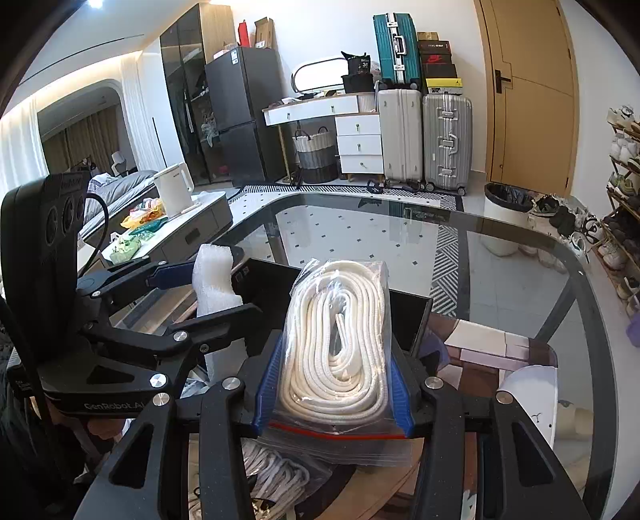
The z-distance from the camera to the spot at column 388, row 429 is 89 mm.
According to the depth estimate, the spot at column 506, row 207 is 821 mm from the camera.
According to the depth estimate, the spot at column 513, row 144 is 1447 mm from the camera.
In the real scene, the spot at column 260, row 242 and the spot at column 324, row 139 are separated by 1742 mm, point to point.
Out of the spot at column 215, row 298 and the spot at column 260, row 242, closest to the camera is the spot at column 215, row 298.
